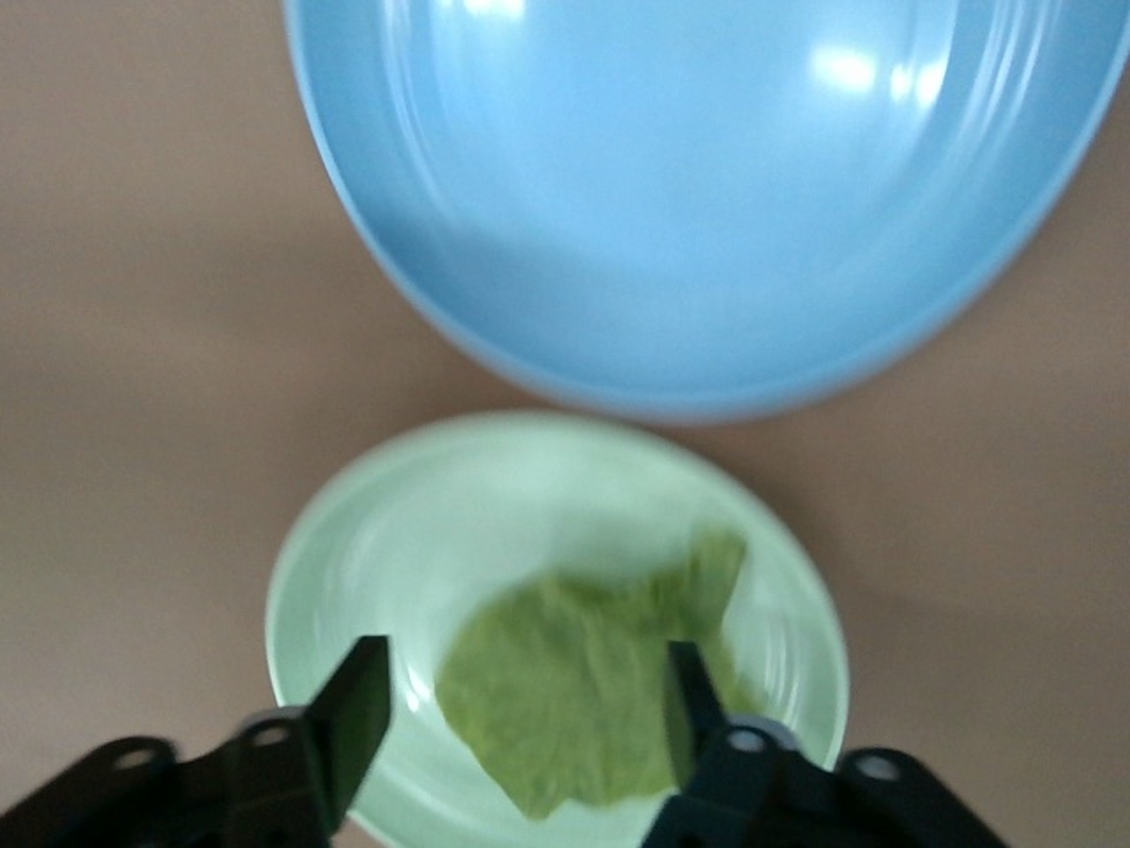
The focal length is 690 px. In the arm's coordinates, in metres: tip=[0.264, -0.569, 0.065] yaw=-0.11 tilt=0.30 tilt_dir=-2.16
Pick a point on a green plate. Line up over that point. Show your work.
Green plate: at (445, 516)
Where the gripper would land: (570, 539)
Offset right in the image ≈ -0.043 m
Offset up in the image ≈ 0.007 m
Image right, in the arm's axes = (cos(yaw), sin(yaw)) = (cos(-0.11), sin(-0.11)) = (0.994, -0.110)
Image up, in the arm's axes = (-sin(yaw), cos(yaw)) = (0.110, 0.994)
Move = offset right × image right + offset up × image up = -0.043 × (0.994, -0.110) + 0.007 × (0.110, 0.994) = (-0.042, 0.012) m
Target = tip + move = (0.264, -0.569) + (-0.042, 0.012) = (0.222, -0.557) m
Distance to move = √((-0.042)² + 0.012²) = 0.044 m
Lined up before moving (within 0.02 m)? 0.044 ≥ 0.02, so no
